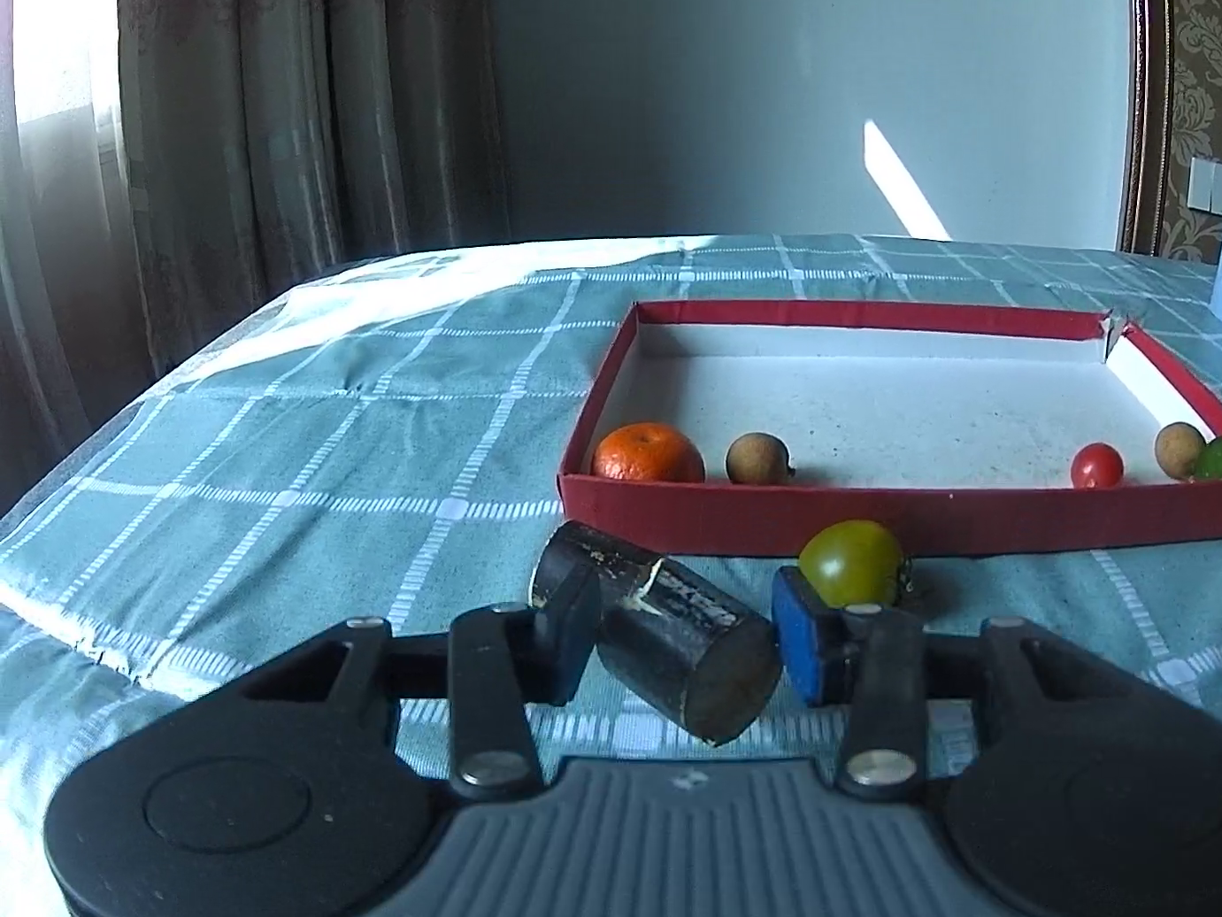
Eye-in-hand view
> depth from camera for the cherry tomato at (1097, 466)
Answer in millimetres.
246
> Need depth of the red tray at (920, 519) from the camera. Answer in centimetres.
21.9
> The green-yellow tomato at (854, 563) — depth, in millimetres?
196
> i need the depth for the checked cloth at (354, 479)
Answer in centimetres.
28.6
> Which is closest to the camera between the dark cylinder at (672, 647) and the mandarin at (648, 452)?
dark cylinder
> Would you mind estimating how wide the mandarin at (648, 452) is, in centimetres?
3.9
